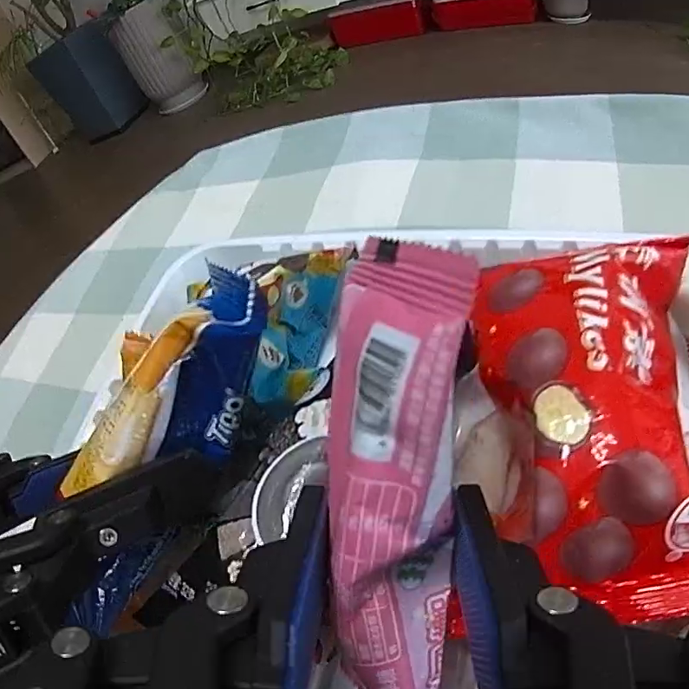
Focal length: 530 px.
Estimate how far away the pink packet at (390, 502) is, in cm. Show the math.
Physical size ≈ 2.4 cm
Edge pixels: (329, 497), (451, 508)
Size in pixels = √((451 − 329)² + (508 − 497)²) = 122 px
Depth = focal length × physical size ÷ size in pixels = 530 × 2.4 ÷ 122 = 10.4 cm
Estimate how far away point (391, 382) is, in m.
0.097
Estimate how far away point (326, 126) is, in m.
0.330
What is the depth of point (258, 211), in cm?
30.0
